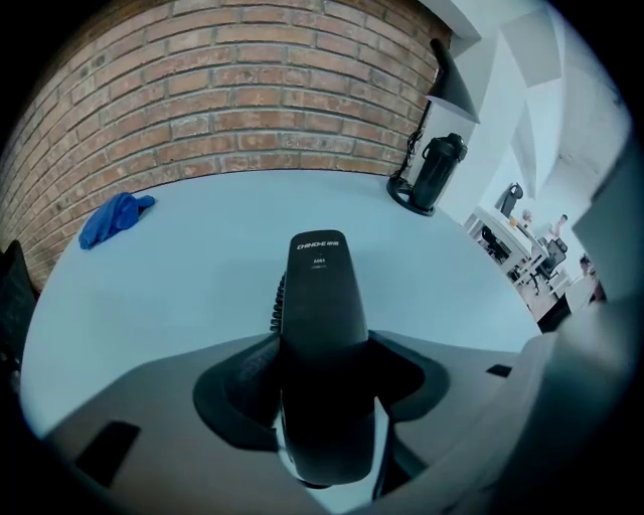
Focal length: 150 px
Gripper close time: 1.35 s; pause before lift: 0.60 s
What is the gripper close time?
1.35 s
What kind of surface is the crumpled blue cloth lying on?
A smooth, pale tabletop
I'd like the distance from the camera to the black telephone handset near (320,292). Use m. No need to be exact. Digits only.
0.10
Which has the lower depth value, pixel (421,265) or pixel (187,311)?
pixel (187,311)
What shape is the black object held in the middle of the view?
It is long and roughly rectangular, with rounded corners.
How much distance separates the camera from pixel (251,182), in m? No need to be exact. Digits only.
0.35
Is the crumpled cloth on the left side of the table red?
No, it's blue.
